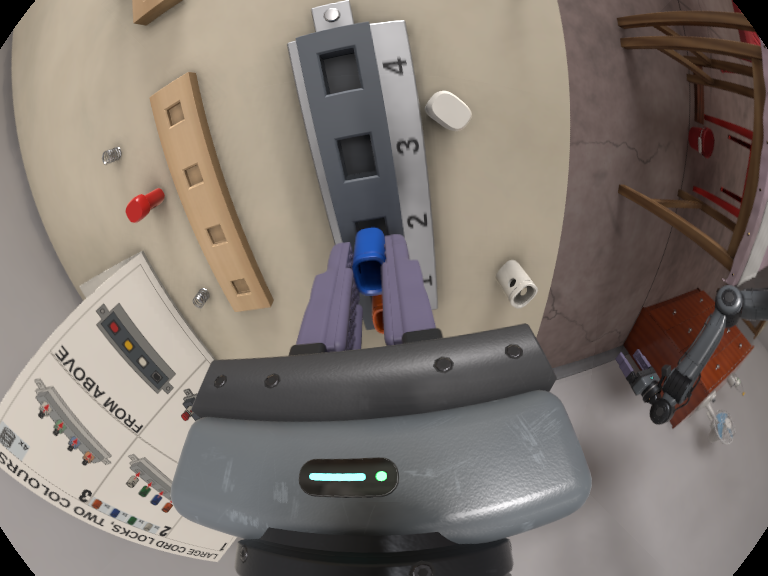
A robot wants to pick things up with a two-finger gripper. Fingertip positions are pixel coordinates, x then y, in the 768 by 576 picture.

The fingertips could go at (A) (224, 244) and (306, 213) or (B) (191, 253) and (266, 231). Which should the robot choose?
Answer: B

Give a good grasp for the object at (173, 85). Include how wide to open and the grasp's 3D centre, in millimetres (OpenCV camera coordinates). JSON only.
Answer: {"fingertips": [[181, 214], [242, 191]], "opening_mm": 63, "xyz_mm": [-133, -64, 171]}

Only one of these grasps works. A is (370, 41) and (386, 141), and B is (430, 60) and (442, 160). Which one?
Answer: B

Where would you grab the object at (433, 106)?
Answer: [[419, 134], [460, 88]]

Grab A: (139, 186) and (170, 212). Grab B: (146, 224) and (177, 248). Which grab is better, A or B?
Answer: A

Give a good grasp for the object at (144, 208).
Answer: [[145, 178], [163, 220]]

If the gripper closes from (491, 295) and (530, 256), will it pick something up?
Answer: Yes

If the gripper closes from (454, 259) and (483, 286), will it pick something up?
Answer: No

